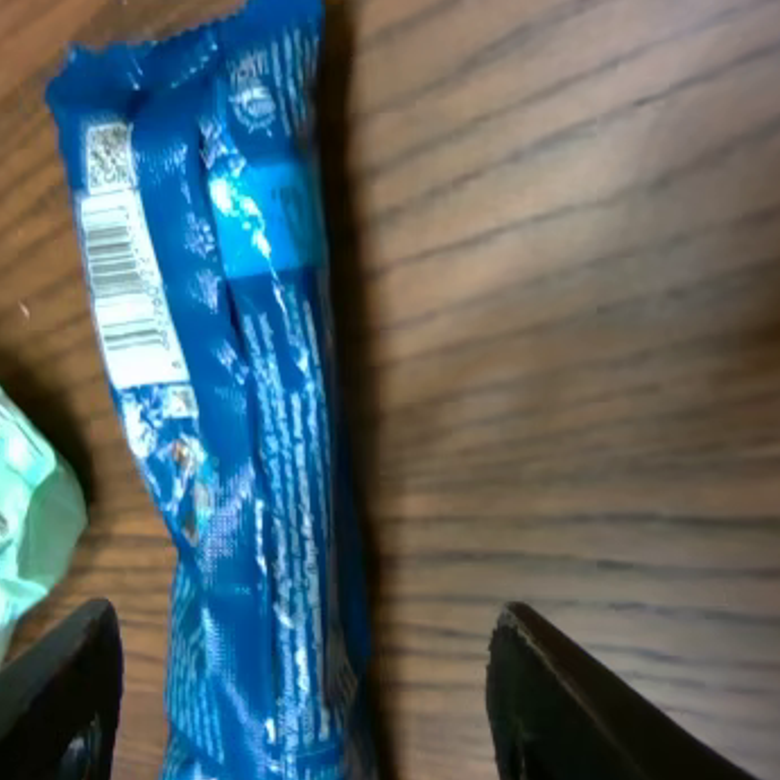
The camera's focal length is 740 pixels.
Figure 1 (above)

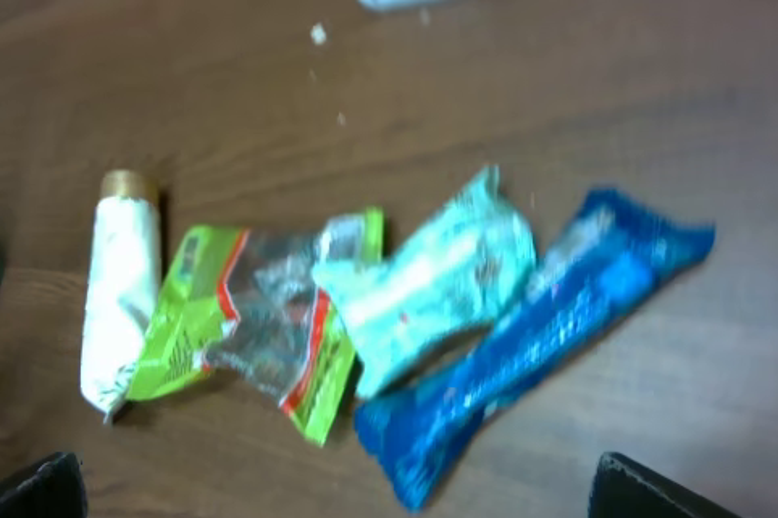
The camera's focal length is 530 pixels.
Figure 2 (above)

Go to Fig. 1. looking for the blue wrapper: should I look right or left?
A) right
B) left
B)
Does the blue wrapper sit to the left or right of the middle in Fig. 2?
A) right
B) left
A)
